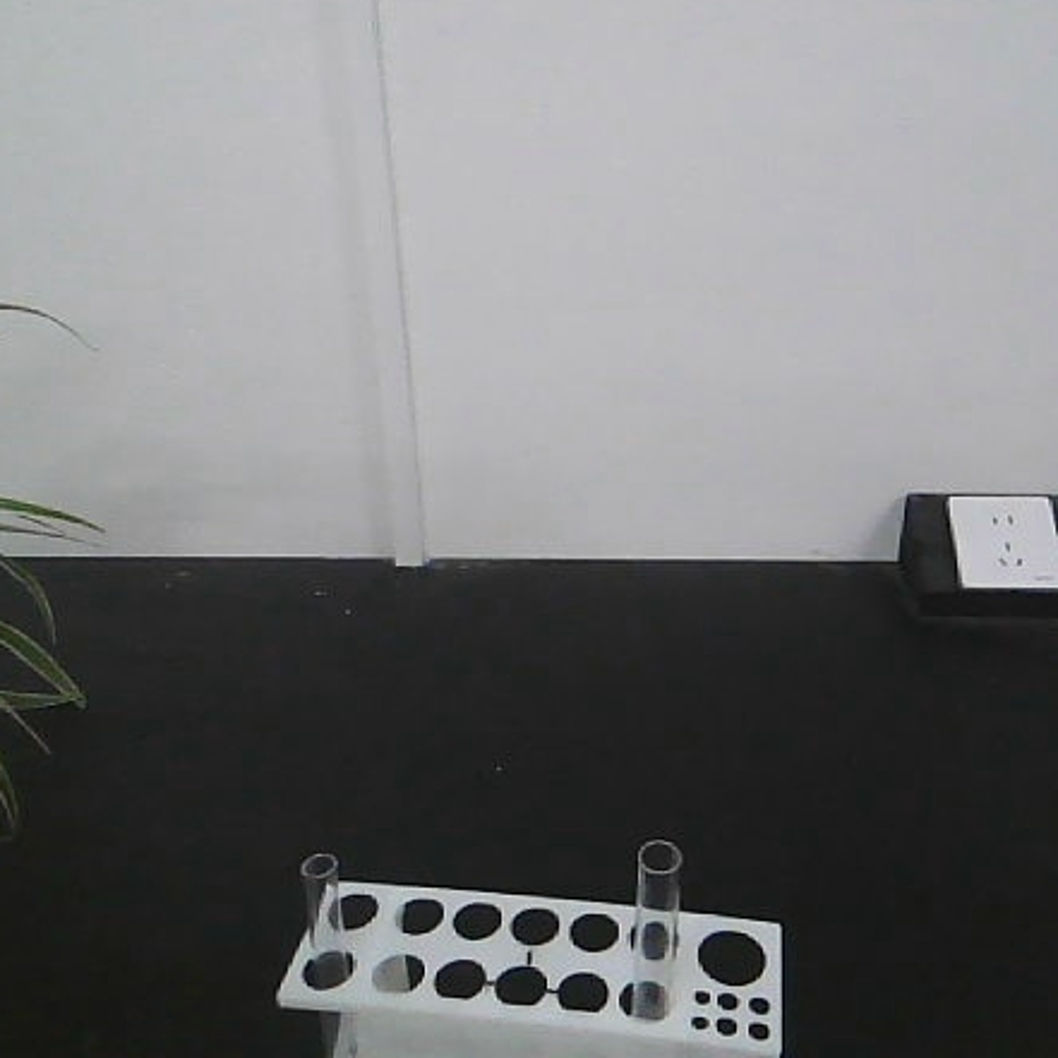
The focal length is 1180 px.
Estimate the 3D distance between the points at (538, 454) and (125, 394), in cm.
35.6
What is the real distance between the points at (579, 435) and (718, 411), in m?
0.120
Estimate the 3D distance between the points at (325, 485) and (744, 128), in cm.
46.4
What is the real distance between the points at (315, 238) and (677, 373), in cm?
31.1
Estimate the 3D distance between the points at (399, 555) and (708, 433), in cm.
29.3
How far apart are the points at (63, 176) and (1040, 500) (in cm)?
83.9
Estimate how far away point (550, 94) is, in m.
0.887
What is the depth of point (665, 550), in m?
1.051
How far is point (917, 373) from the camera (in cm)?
97.4
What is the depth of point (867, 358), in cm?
96.8
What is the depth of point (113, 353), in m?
0.990
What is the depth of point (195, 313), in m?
0.970
